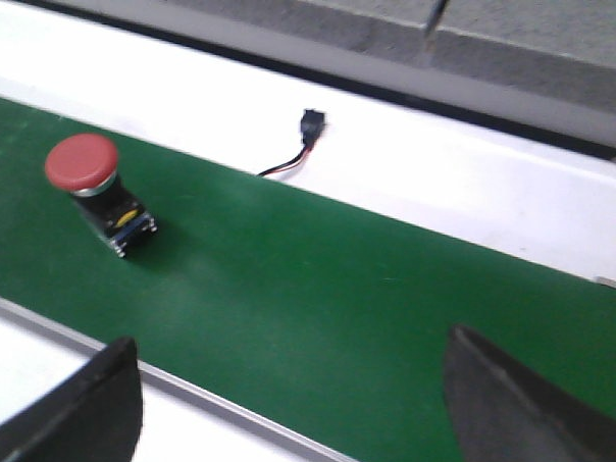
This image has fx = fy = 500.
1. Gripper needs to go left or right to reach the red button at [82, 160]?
left
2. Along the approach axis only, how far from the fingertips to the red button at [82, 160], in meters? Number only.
0.160
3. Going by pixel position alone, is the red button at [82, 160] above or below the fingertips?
above
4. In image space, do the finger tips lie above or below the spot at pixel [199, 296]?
below
